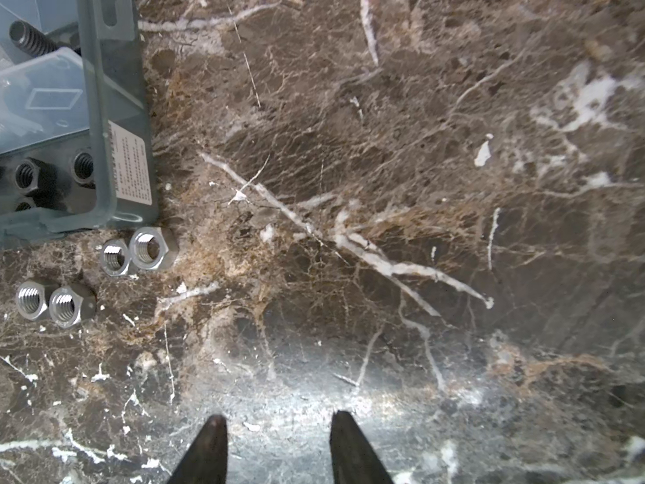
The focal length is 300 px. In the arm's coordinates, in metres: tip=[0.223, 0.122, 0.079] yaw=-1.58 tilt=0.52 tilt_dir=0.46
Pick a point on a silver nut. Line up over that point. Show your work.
Silver nut: at (153, 245)
Spot straight below the gripper: (310, 358)
Gap right in the image ≈ -0.097 m
Gap up in the image ≈ 0.059 m
Image right, in the arm's axes = (cos(yaw), sin(yaw)) = (cos(-1.58), sin(-1.58)) = (-0.009, -1.000)
Image up, in the arm's axes = (-sin(yaw), cos(yaw)) = (1.000, -0.009)
Move = gap right * image right + gap up * image up = -0.097 * (-0.009, -1.000) + 0.059 * (1.000, -0.009) = (0.060, 0.096) m
Goal = tip + move = (0.223, 0.122) + (0.060, 0.096) = (0.283, 0.218) m
Distance to move = sqrt(0.060^2 + 0.096^2) = 0.113 m
Lined up to begin with (within 0.02 m)? 0.113 >= 0.02, so no
